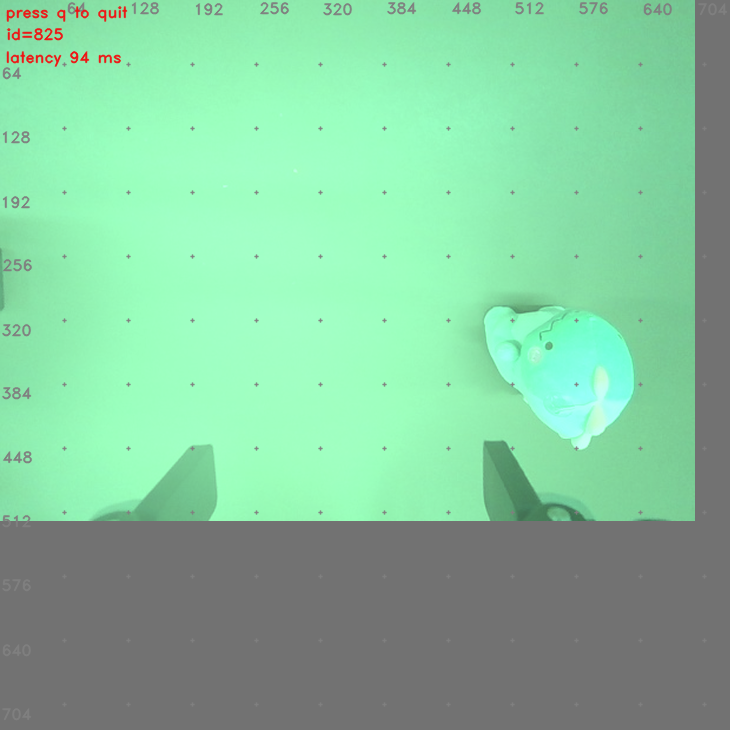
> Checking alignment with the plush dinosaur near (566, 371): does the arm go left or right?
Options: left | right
right
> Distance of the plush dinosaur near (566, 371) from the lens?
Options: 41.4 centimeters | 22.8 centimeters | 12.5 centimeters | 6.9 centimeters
41.4 centimeters
